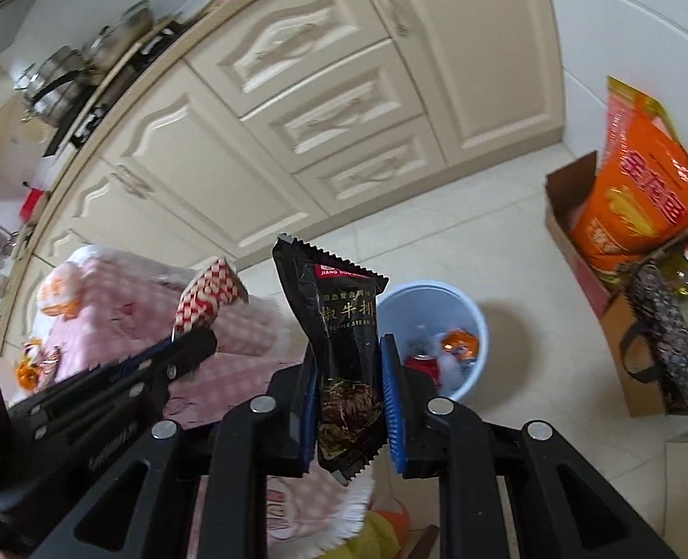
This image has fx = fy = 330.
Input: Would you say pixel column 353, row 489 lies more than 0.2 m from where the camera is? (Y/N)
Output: Y.
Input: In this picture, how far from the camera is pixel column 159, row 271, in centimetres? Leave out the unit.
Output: 41.2
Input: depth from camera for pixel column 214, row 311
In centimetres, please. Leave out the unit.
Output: 17.5
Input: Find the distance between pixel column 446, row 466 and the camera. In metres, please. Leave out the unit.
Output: 0.063
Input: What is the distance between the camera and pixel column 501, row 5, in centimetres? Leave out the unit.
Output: 46.1
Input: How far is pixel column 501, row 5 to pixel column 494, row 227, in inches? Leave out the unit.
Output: 23.7
